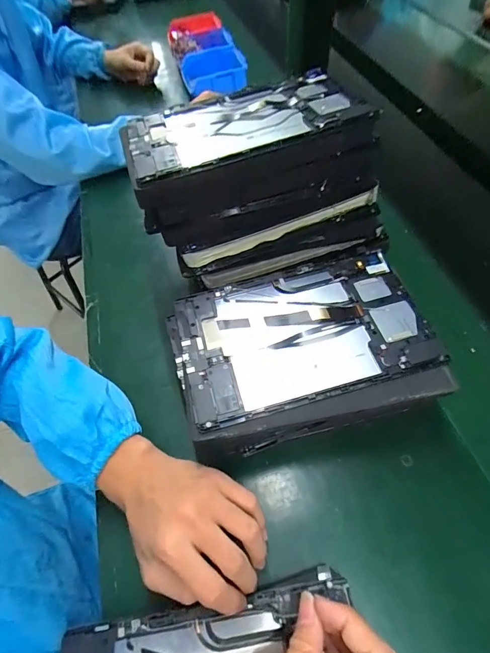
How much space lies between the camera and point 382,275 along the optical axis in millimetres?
397

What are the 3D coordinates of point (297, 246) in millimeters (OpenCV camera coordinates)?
(65, -98, 447)

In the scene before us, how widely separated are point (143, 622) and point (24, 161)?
0.764m

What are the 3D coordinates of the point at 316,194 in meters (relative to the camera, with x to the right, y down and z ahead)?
(0.078, -0.145, 0.398)

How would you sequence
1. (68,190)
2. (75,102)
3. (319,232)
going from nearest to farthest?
(319,232)
(68,190)
(75,102)

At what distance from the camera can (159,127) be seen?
404 millimetres

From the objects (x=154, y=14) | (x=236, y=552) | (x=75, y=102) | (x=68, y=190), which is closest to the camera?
(x=236, y=552)

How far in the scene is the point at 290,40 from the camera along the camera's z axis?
46.8 centimetres

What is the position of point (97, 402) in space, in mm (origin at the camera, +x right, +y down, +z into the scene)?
(-144, 74, 356)

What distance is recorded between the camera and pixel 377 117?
0.351 m

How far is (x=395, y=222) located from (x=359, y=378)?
10.61 inches

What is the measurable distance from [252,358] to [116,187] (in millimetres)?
545

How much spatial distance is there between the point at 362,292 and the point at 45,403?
0.331 m

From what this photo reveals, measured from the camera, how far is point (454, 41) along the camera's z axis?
6.734 ft

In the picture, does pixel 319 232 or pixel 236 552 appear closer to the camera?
pixel 236 552

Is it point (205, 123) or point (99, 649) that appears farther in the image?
point (205, 123)

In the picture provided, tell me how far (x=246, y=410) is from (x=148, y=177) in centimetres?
23.0

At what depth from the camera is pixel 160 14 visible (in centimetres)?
139.9

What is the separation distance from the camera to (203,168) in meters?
0.337

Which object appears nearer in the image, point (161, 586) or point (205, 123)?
point (161, 586)

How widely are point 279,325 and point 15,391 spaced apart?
0.262 metres

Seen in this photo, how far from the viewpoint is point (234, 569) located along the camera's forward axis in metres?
0.282

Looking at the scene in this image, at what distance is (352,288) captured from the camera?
15.32 inches
